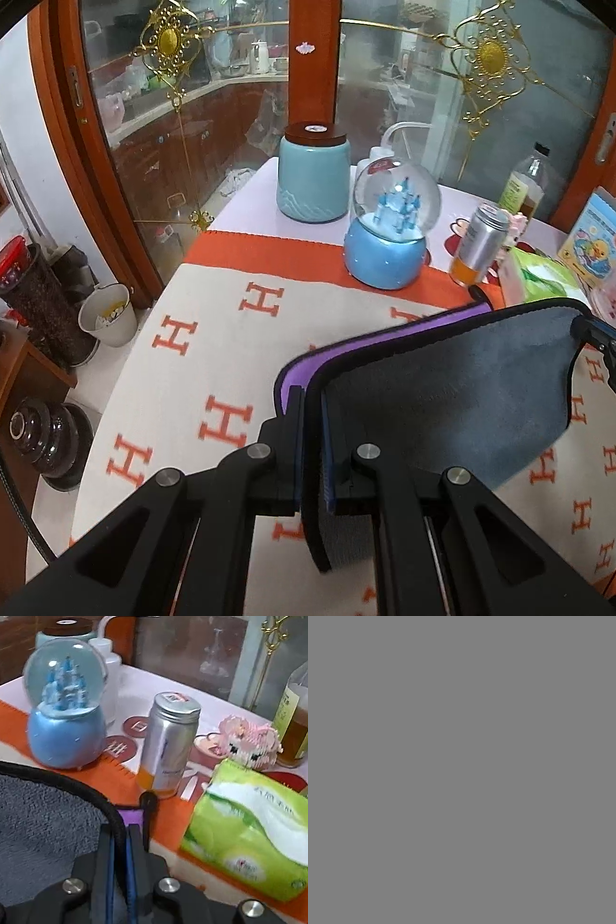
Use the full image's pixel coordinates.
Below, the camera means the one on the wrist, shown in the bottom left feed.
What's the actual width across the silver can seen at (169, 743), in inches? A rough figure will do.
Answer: 2
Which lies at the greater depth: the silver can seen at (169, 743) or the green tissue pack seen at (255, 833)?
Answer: silver can
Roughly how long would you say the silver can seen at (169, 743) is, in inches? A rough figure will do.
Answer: 5
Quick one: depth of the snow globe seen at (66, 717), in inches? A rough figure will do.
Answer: 12
